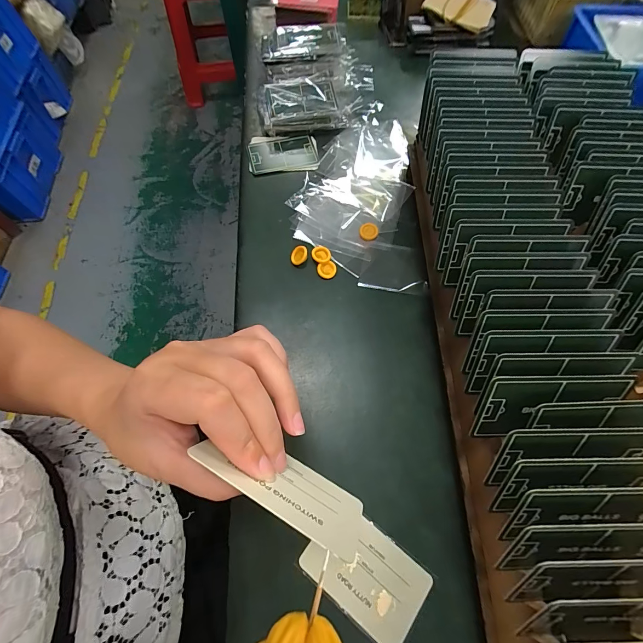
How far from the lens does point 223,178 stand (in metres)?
1.449

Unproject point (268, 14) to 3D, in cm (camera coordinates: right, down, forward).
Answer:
(-8.8, -51.3, 53.0)

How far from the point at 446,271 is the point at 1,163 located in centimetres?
167.1

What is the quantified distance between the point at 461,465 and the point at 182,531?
11.52 inches

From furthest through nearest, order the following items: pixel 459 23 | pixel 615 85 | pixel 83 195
pixel 83 195
pixel 459 23
pixel 615 85

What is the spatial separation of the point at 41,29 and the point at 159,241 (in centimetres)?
121.3

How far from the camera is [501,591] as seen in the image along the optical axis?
8.18 inches

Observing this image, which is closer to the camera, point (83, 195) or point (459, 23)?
point (459, 23)

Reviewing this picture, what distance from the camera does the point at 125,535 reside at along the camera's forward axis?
291 millimetres

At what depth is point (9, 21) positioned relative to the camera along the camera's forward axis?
1286mm

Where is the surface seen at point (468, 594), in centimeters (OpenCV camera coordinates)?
(10.4, 19.4, 22.5)

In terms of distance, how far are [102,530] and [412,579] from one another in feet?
0.872

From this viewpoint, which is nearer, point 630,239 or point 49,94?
point 630,239

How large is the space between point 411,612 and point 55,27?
2.410m

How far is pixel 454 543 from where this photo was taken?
0.238m

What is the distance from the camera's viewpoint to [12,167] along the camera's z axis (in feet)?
3.963

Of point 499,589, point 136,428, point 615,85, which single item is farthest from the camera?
point 615,85

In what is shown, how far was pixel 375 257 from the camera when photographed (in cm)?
34.3

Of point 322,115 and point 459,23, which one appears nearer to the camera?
point 322,115

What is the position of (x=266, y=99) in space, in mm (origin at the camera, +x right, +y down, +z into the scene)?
(-73, -295, 422)

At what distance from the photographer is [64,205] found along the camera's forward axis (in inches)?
53.70

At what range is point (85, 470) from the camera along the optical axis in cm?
30.6

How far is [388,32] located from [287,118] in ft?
1.021
